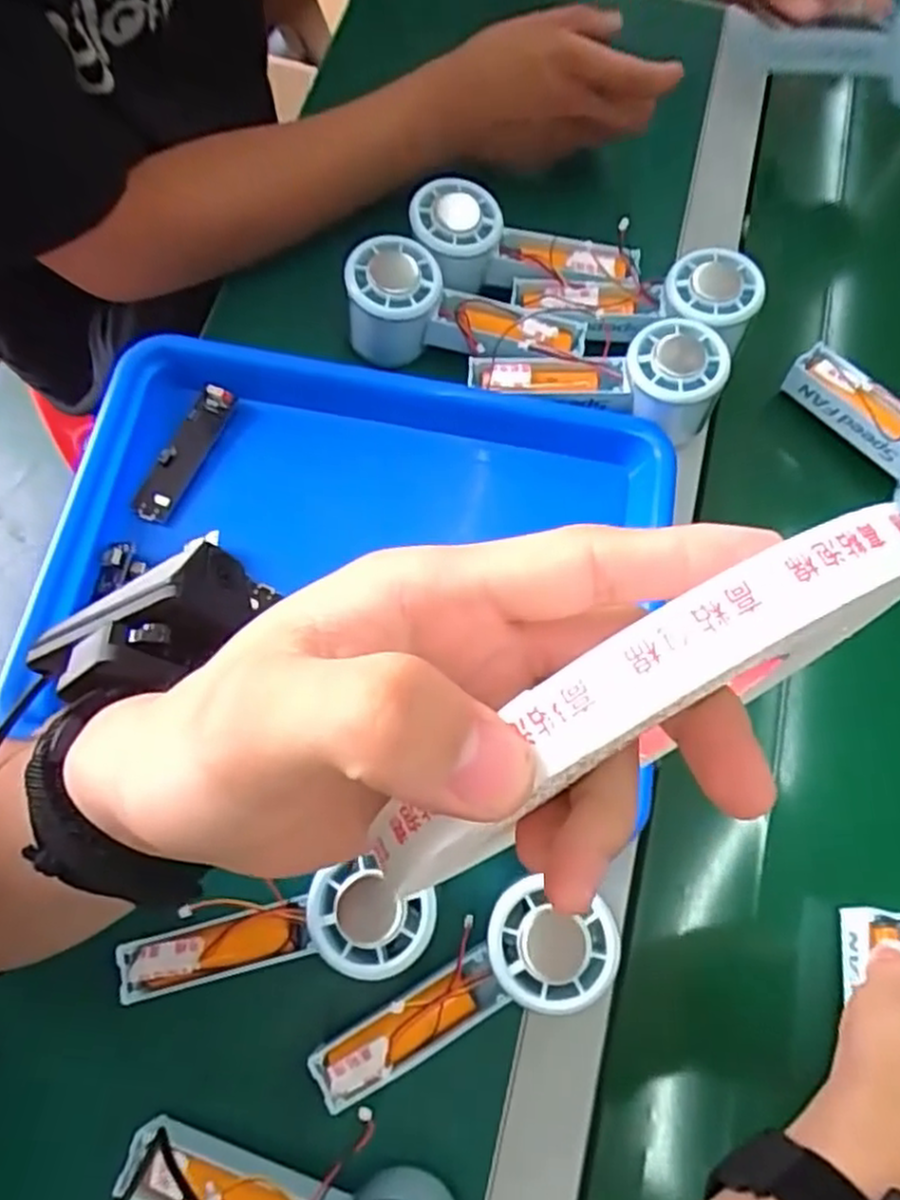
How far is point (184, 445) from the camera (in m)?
0.44
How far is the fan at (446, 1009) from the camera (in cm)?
34.7
